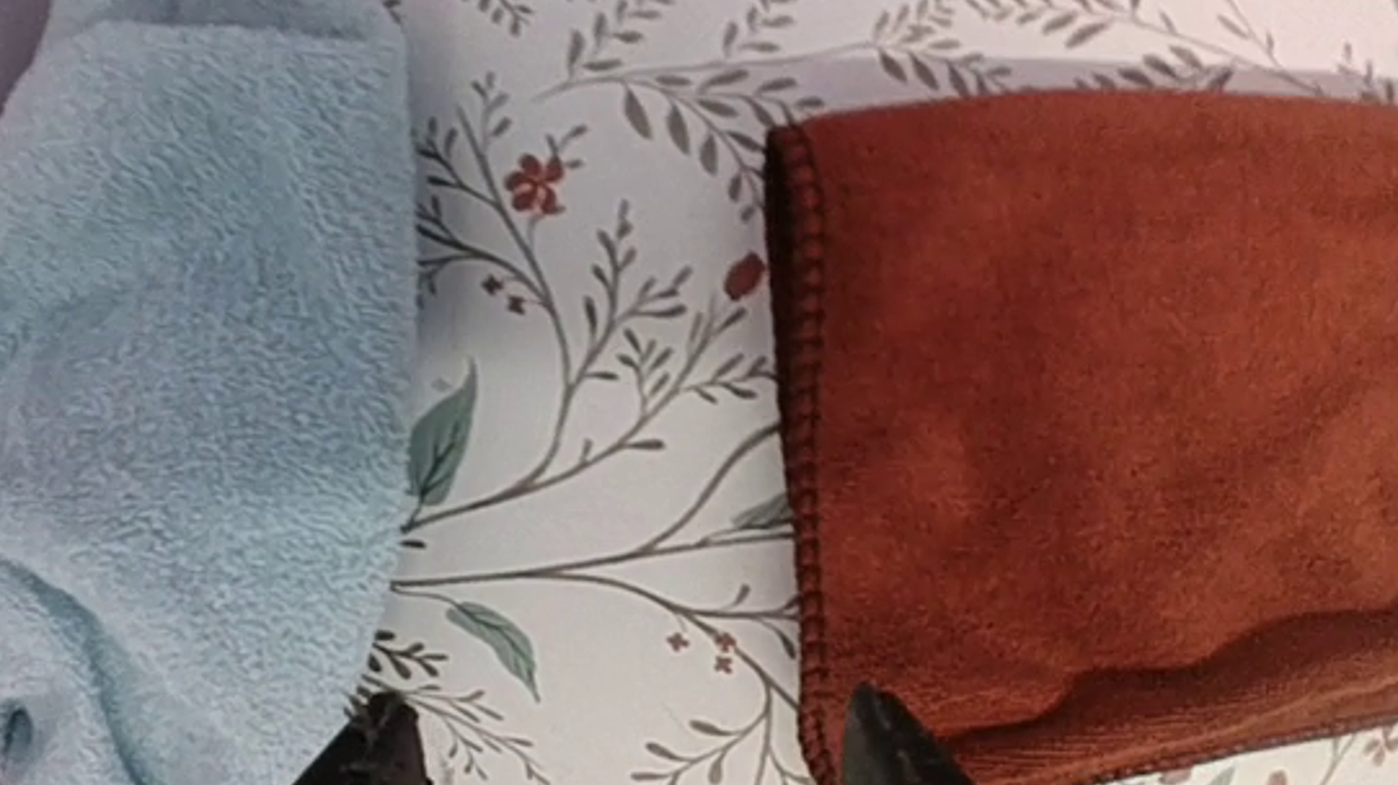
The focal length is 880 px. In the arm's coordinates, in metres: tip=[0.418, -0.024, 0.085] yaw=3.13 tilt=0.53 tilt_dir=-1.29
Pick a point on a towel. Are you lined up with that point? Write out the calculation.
Towel: pixel (1122, 347)
Where the gripper would land: (701, 567)
Offset right in the image ≈ 0.084 m
Offset up in the image ≈ 0.044 m
Image right, in the arm's axes = (cos(yaw), sin(yaw)) = (cos(3.13), sin(3.13)) = (-1.000, 0.012)
Image up, in the arm's axes = (-sin(yaw), cos(yaw)) = (-0.012, -1.000)
Move = offset right · image right + offset up · image up = 0.084 · (-1.000, 0.012) + 0.044 · (-0.012, -1.000) = (-0.085, -0.043) m
New position = tip + move = (0.418, -0.024) + (-0.085, -0.043) = (0.333, -0.067) m
Distance to move = √((-0.085)² + (-0.043)²) = 0.095 m
Lined up (within 0.02 m)? 0.095 ≥ 0.02, so no
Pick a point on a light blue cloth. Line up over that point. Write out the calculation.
Light blue cloth: pixel (158, 386)
Where the gripper would land: (701, 567)
Offset right in the image ≈ -0.104 m
Offset up in the image ≈ 0.037 m
Image right, in the arm's axes = (cos(yaw), sin(yaw)) = (cos(3.13), sin(3.13)) = (-1.000, 0.012)
Image up, in the arm's axes = (-sin(yaw), cos(yaw)) = (-0.012, -1.000)
Move = offset right · image right + offset up · image up = -0.104 · (-1.000, 0.012) + 0.037 · (-0.012, -1.000) = (0.104, -0.038) m
New position = tip + move = (0.418, -0.024) + (0.104, -0.038) = (0.522, -0.062) m
Distance to move = √(0.104² + (-0.038)²) = 0.111 m
Lined up before the move (within 0.02 m)? 0.111 ≥ 0.02, so no
